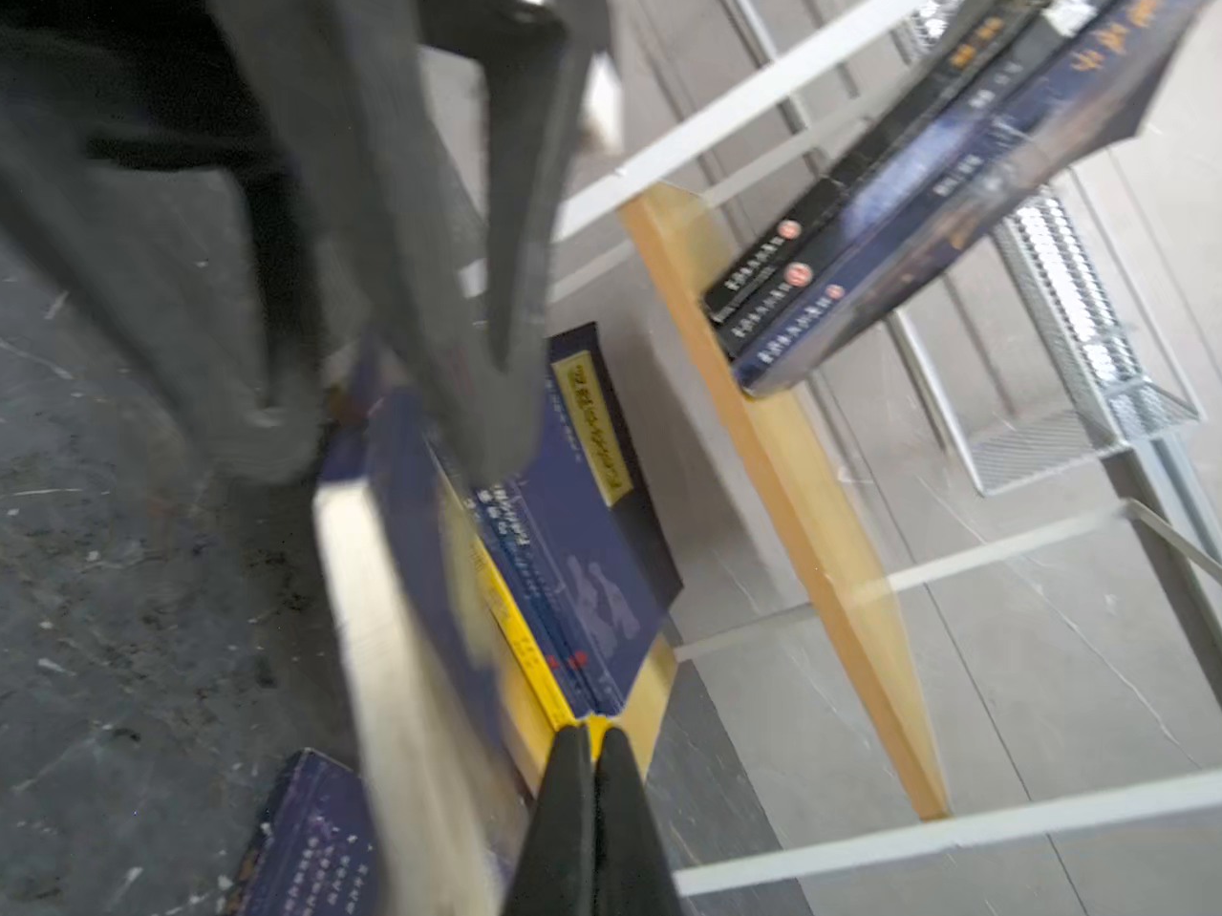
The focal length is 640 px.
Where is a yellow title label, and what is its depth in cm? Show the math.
Position in the image: (575, 373)
Edge pixels: (569, 356), (619, 498)
Span in pixels = sqrt((619 - 569)^2 + (498 - 356)^2) = 151 px
Physical span ≈ 9.2 cm
Depth = focal length * physical span / span in pixels = 640 * 9.2 / 151 = 39.0 cm
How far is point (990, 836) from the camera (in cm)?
25.7
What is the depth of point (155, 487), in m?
0.259
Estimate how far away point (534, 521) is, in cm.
33.9
